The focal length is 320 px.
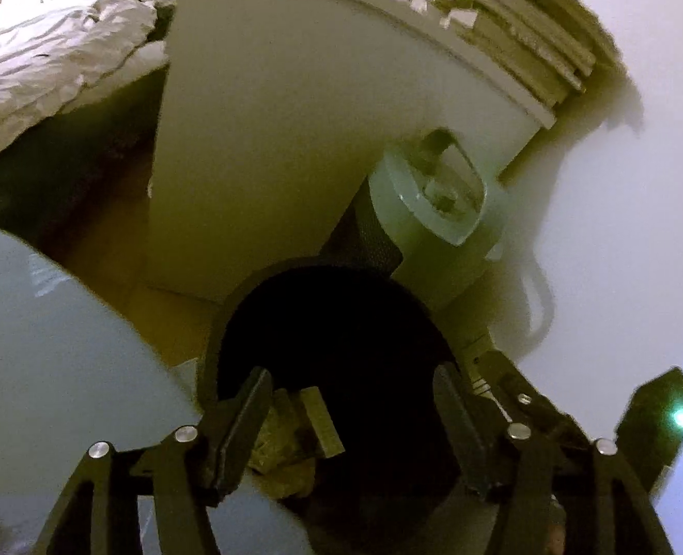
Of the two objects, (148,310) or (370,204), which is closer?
(370,204)

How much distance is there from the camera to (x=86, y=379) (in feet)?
0.375

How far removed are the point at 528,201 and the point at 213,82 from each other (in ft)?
1.694

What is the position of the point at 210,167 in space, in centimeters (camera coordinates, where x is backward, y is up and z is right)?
(-47.3, 18.2, -21.6)

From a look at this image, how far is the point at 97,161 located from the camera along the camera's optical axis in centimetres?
57.8

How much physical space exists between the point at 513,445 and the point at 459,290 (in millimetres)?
348

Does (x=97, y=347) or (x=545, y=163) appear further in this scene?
(x=545, y=163)

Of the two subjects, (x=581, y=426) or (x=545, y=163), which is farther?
(x=545, y=163)

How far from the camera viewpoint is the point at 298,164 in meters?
0.474

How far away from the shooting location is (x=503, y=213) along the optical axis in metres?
0.300

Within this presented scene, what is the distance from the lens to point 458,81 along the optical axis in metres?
0.364

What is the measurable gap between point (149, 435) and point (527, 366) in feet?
1.453

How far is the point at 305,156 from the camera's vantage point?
0.463 m

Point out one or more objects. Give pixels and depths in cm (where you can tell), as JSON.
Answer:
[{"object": "grey-green fixture", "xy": [437, 204], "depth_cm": 33.2}, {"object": "blue-grey panel", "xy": [50, 359]}, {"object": "pale strip", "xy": [323, 427]}]

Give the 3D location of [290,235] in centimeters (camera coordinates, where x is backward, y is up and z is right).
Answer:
(-59.0, 7.9, -9.6)

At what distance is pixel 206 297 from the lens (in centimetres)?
74.2

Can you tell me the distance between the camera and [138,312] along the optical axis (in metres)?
0.642

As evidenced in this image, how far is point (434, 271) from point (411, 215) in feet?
0.231
